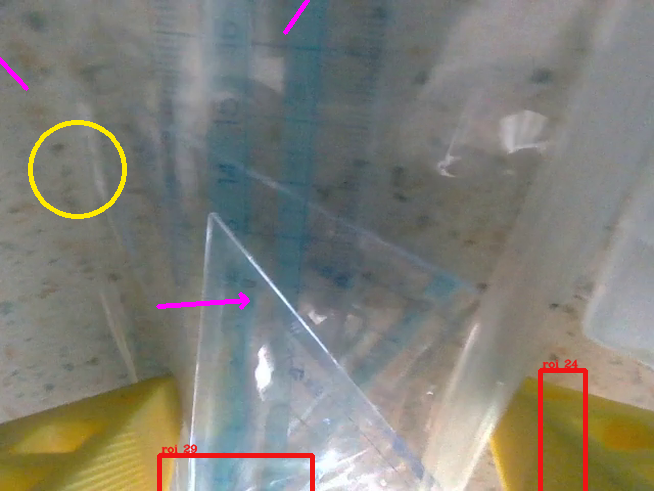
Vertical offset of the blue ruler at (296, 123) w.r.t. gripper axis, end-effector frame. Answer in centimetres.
Should be 6.2 cm up.
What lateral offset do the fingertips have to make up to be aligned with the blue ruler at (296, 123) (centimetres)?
Something like 0.6 cm to the left.
